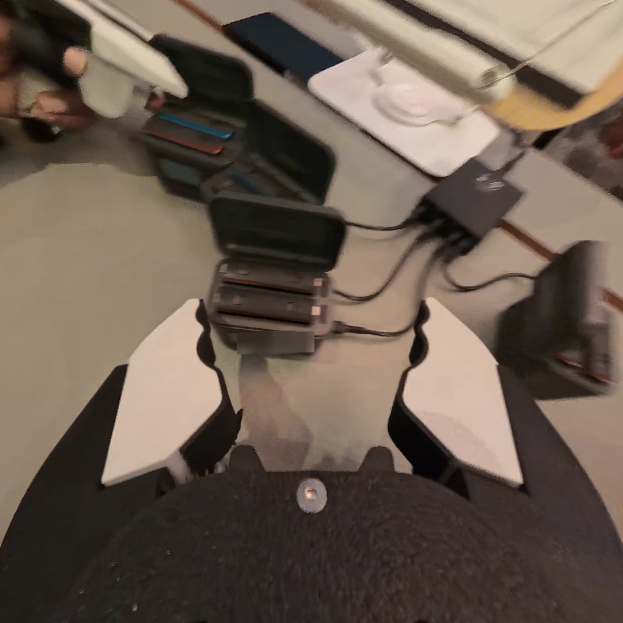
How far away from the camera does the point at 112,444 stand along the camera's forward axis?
6.2 cm

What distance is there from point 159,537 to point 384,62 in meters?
0.499

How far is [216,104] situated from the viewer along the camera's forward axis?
20.9 centimetres

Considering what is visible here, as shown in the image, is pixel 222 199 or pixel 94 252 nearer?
pixel 222 199

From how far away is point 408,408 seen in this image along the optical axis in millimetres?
70

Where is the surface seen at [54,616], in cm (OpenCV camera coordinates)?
(-3.8, 4.5, 3.8)

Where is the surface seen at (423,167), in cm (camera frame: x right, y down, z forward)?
(12.9, -16.5, 29.9)

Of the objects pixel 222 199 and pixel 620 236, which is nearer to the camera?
pixel 222 199

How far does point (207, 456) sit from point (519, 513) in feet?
0.228

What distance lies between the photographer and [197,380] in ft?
0.257

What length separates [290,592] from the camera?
3.9 centimetres

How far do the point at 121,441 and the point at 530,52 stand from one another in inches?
12.31

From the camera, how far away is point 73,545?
46mm

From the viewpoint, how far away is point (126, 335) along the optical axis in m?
0.185

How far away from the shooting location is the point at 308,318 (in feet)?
0.499

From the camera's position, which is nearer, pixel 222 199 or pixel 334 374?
pixel 222 199
